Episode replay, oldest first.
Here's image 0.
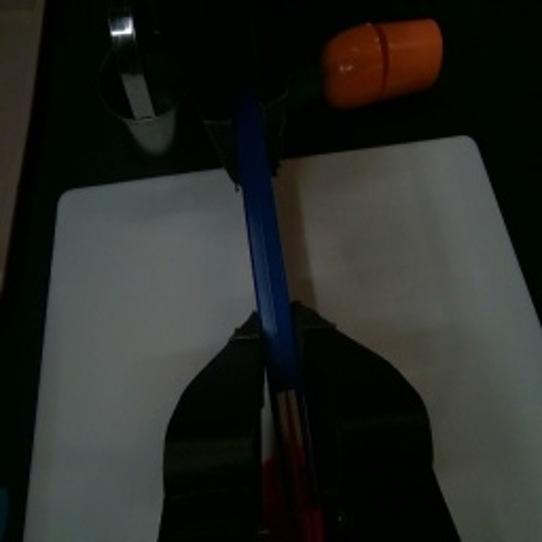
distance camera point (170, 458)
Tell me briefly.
That's 0.069 m.
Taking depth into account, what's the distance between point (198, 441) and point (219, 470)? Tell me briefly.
Just about 0.006 m.
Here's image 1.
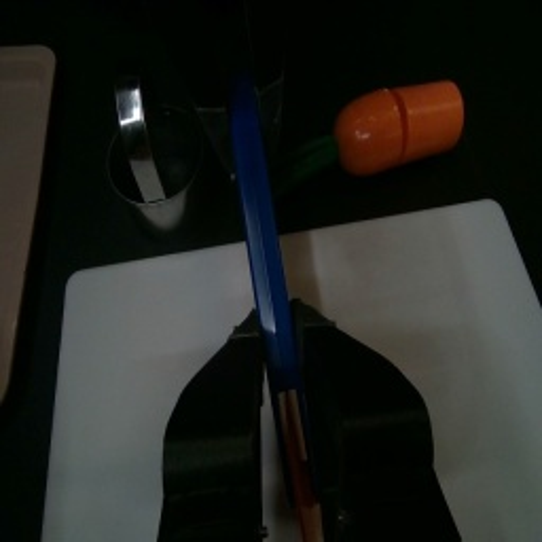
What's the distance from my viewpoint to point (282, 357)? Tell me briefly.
The camera is 0.121 m from point (282, 357).
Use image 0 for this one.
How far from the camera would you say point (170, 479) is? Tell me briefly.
Estimated at 0.069 m.
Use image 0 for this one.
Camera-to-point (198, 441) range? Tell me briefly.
Roughly 0.070 m.
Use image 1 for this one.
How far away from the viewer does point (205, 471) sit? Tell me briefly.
I'd estimate 0.069 m.
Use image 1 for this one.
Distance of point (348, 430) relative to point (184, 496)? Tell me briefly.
0.036 m
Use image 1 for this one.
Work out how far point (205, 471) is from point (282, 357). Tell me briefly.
Roughly 0.055 m.
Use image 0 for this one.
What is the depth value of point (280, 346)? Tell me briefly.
It's roughly 0.117 m from the lens.
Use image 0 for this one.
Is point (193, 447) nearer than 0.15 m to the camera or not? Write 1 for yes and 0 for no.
1
